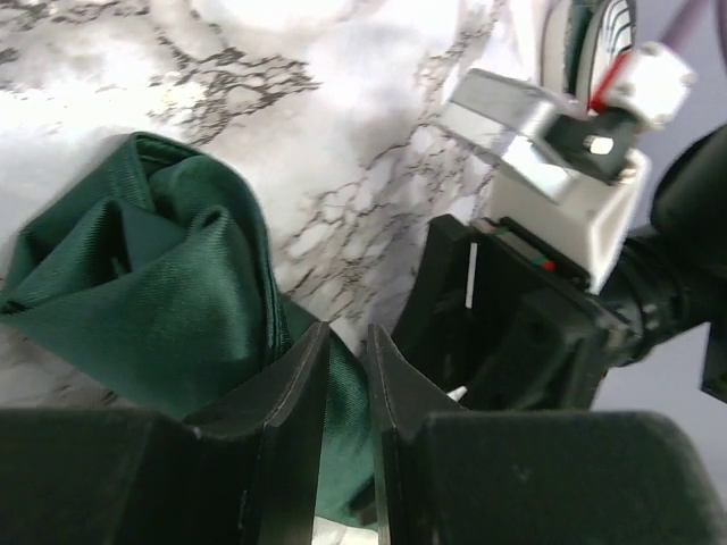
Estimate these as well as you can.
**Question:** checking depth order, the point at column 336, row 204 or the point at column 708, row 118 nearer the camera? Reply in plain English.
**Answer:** Of the point at column 336, row 204 and the point at column 708, row 118, the lower depth value goes to the point at column 336, row 204.

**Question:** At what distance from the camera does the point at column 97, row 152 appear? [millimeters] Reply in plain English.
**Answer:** Relative to the camera, the point at column 97, row 152 sits at a depth of 117 mm.

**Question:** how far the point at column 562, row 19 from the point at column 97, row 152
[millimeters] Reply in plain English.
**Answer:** The vector from the point at column 562, row 19 to the point at column 97, row 152 has a length of 368 mm.

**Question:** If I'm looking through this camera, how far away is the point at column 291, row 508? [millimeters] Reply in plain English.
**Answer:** The depth at the point at column 291, row 508 is 76 mm.

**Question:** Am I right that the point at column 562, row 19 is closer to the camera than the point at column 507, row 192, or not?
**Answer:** No.

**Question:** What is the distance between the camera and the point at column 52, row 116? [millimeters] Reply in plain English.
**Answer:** The image puts the point at column 52, row 116 at a depth of 108 mm.

